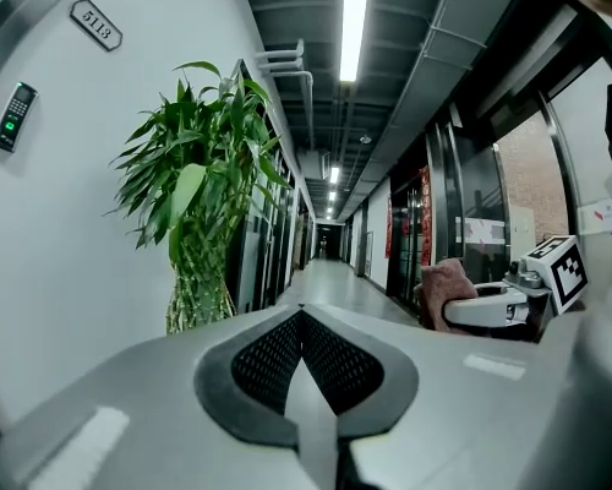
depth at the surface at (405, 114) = 2.05 m
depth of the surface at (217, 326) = 0.08 m
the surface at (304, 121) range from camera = 2.90 m
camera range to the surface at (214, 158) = 0.52 m
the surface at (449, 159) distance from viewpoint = 1.51 m
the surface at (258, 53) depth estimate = 1.24 m
